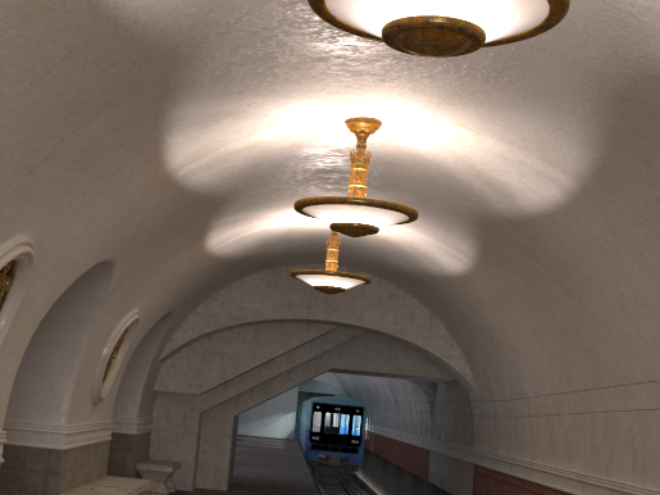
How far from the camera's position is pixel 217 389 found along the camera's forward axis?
20.1 m

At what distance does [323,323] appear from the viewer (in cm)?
1946

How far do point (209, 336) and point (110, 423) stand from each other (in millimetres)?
4673

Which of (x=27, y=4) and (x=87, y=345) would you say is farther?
(x=87, y=345)

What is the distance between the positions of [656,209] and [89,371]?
6936mm

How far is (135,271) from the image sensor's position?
12.0m

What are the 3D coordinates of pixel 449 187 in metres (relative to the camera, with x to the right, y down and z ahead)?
(1.14, -0.57, 11.03)

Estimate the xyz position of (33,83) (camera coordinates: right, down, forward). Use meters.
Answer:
(-1.55, -0.85, 5.87)

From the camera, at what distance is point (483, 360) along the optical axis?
56.4 feet

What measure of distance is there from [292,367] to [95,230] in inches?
441

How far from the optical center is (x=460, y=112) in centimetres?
860

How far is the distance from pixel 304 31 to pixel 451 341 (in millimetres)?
12227

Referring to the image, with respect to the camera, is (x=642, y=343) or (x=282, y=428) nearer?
(x=642, y=343)

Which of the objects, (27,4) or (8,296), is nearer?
(27,4)

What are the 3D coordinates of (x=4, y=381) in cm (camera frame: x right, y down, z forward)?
(-259, 107, 890)

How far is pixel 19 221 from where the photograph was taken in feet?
24.3

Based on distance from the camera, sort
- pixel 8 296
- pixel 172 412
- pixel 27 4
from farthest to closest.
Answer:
pixel 172 412
pixel 8 296
pixel 27 4

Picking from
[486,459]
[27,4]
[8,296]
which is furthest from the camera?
[486,459]

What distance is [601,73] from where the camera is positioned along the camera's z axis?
6805 mm

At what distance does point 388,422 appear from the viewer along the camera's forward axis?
114 ft

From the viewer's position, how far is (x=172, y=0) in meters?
5.93

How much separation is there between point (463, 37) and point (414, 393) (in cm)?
2333

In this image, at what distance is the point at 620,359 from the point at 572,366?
5.80 ft
